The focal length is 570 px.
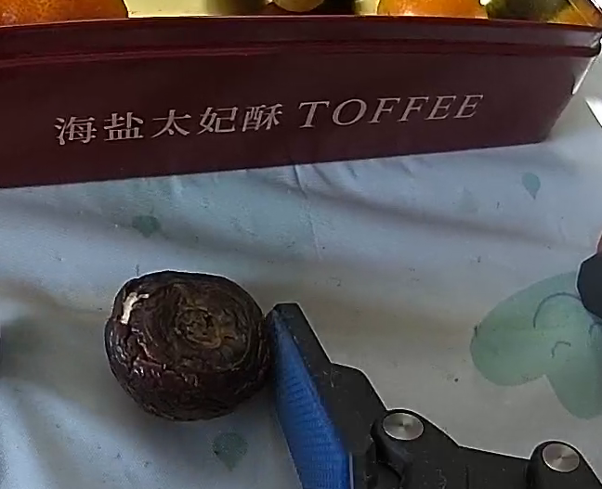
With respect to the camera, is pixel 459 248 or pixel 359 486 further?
pixel 459 248

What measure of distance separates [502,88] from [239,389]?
0.384ft

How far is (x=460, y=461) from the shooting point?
8.1 cm

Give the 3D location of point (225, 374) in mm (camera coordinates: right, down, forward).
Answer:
(-13, 25, 106)

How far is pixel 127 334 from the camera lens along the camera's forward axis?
103 mm

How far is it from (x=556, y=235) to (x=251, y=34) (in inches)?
4.69

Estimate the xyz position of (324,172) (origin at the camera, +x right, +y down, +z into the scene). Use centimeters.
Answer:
(0.7, -2.0, 16.4)

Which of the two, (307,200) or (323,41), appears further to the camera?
(307,200)

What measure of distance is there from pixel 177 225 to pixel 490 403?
94 millimetres

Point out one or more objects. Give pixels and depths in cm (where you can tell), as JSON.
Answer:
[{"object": "toffee tin", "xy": [218, 122], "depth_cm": 13.8}, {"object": "dark water chestnut", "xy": [188, 346]}]

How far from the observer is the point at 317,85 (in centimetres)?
13.7

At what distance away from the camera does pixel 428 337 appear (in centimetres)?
14.5

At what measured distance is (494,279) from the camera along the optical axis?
16.0cm

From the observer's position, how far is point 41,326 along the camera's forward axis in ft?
0.390

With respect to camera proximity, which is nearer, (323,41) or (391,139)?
(323,41)

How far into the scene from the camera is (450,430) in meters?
0.133

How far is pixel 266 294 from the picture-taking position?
13.9 centimetres

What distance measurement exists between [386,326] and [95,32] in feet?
0.319
